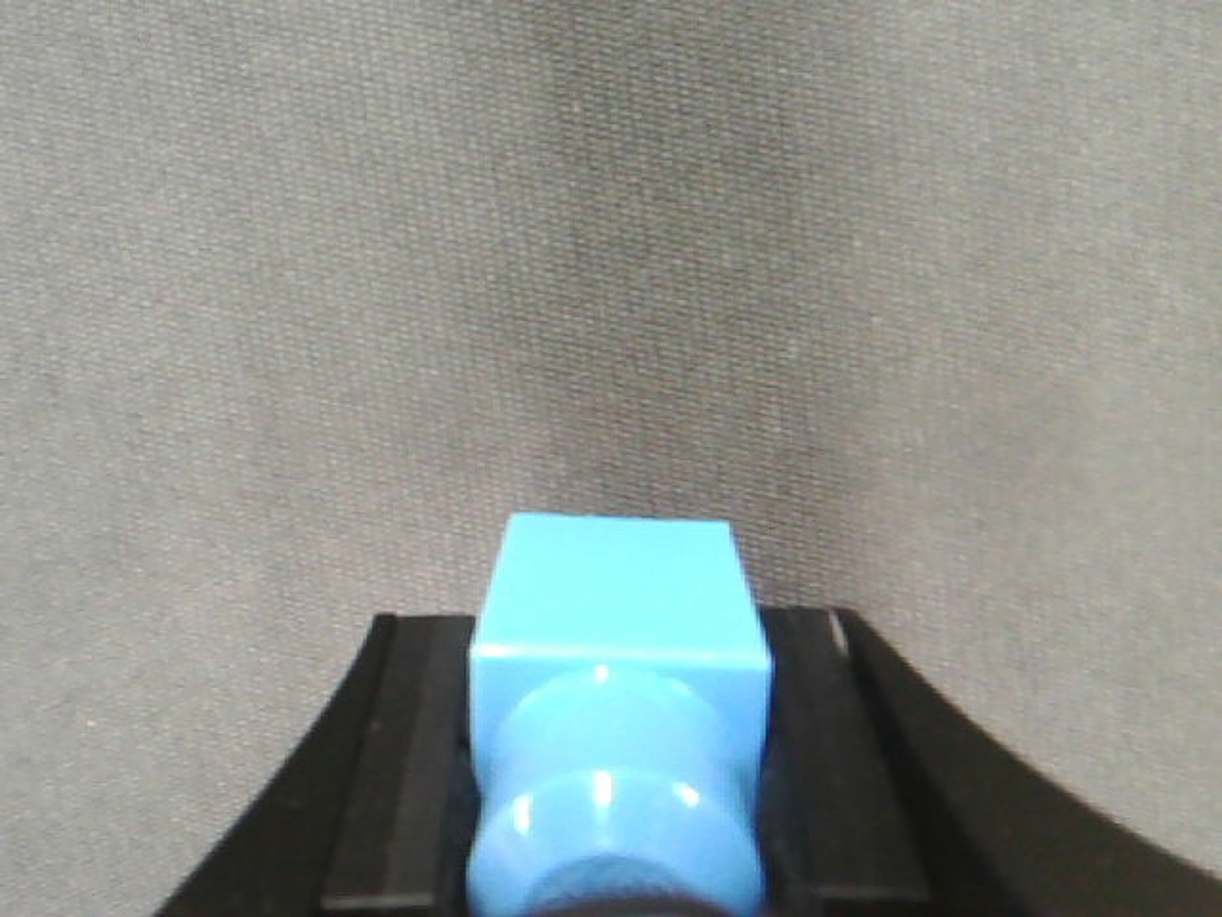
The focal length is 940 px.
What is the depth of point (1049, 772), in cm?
20.0
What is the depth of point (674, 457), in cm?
19.8
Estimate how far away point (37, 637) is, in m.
0.216
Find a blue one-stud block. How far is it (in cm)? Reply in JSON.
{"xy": [621, 667], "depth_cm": 8.7}
